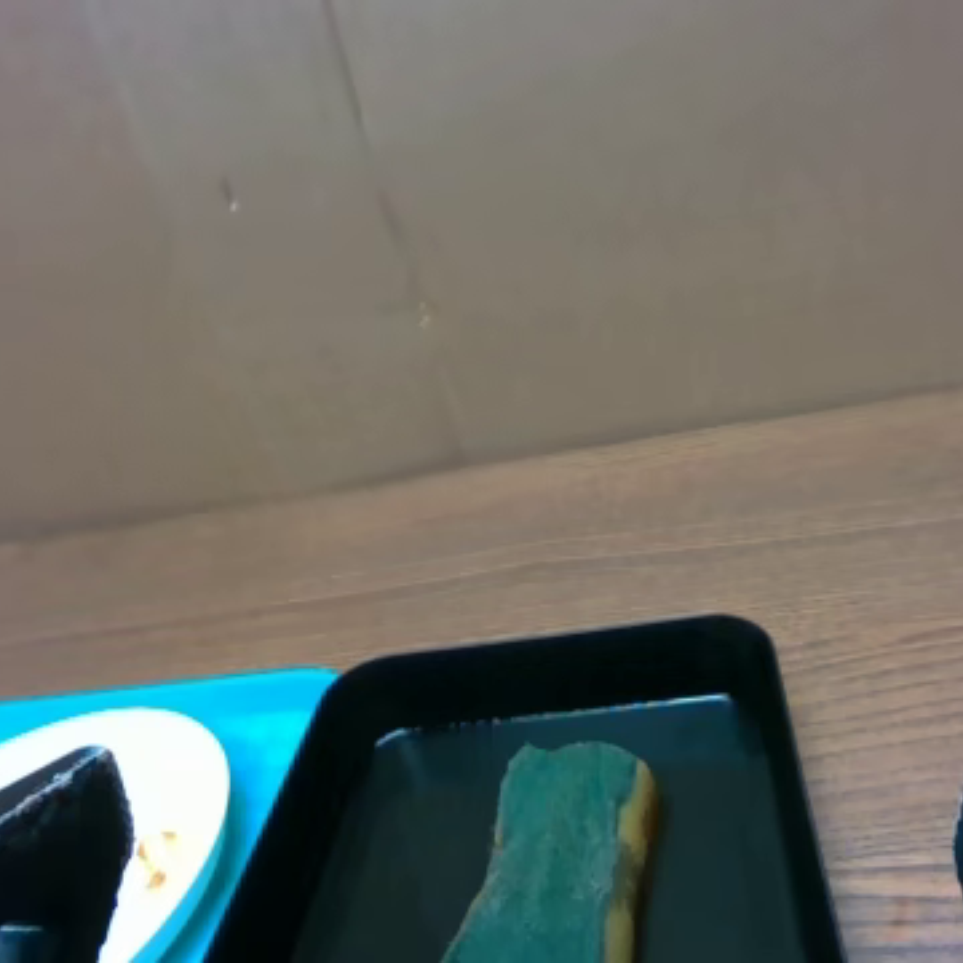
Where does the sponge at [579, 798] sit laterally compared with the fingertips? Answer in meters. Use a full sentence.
The side-to-side move that centers the gripper on the sponge at [579, 798] is 0.013 meters to the right.
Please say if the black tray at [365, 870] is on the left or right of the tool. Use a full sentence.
From the hand's current position, the black tray at [365, 870] is to the left.
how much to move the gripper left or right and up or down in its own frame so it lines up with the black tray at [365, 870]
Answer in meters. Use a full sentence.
Aligning the claw with the black tray at [365, 870] in the gripper's own frame takes 0.065 meters to the left and 0.195 meters down.
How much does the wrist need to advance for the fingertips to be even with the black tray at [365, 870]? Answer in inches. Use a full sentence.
The approach depth from the fingertips to the black tray at [365, 870] is about 6.3 inches.
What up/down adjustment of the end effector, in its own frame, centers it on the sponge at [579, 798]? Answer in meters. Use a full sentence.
For the arm to point straight at the sponge at [579, 798], its up/down shift in the gripper's frame is 0.153 meters down.
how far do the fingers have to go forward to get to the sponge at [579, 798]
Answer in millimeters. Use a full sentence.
The sponge at [579, 798] lies ahead of the gripper tips, along the gripper axis, by 154 millimeters.
